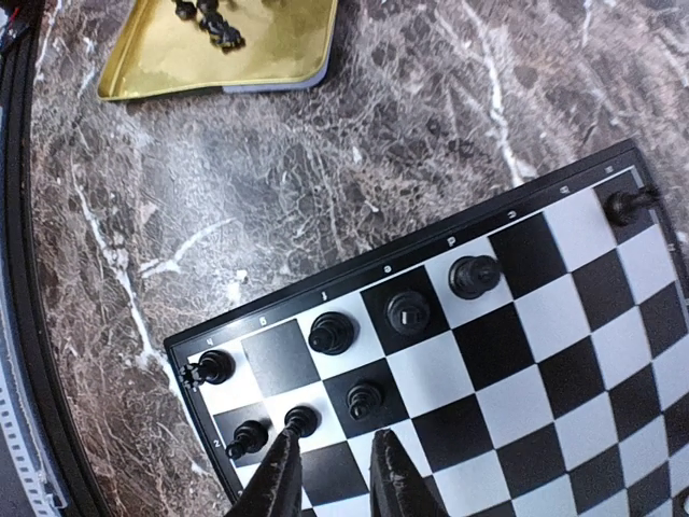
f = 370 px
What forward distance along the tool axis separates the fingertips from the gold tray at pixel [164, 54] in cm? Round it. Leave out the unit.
20
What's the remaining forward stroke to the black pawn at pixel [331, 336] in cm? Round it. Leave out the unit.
6
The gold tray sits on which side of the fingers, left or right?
left
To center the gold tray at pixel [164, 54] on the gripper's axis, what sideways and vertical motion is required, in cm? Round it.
left: 13, then up: 13
